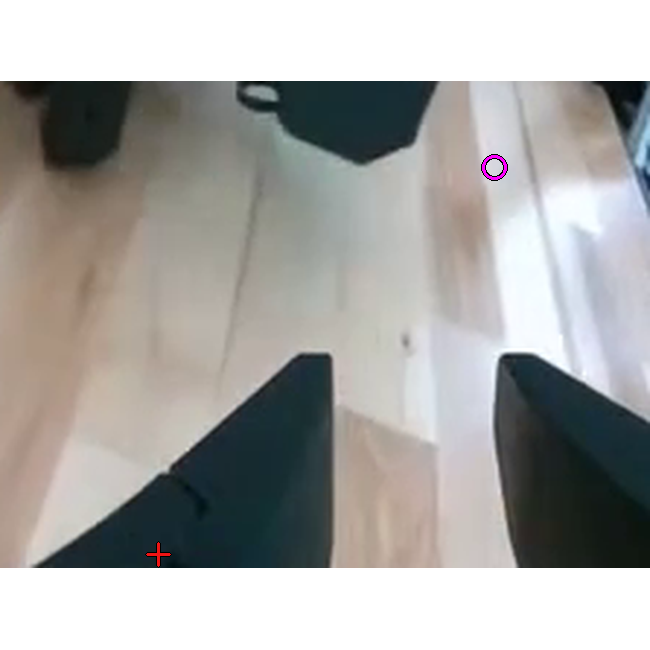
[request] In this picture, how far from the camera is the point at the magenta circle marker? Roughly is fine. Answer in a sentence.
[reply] The image puts the point at the magenta circle marker at a depth of 554 mm.
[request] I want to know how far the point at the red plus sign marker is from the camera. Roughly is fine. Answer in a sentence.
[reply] In this image, the depth of the point at the red plus sign marker is roughly 64 mm.
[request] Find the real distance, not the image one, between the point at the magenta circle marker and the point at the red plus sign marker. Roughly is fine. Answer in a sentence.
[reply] The direct distance between the point at the magenta circle marker and the point at the red plus sign marker works out to 515 mm.
